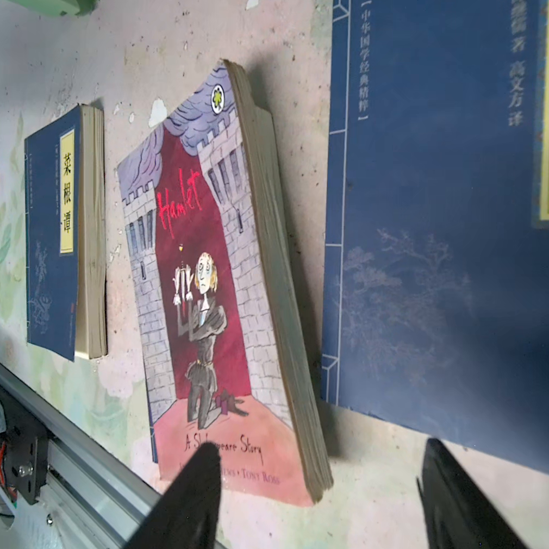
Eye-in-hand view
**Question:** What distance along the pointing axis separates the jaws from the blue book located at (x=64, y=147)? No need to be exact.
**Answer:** 25 centimetres or so.

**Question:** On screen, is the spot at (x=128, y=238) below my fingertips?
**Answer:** No.

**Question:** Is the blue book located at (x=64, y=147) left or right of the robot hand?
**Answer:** I'd say left.

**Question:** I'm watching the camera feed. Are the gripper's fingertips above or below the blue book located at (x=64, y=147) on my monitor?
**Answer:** The gripper's fingertips appear below the blue book located at (x=64, y=147) in the photo.

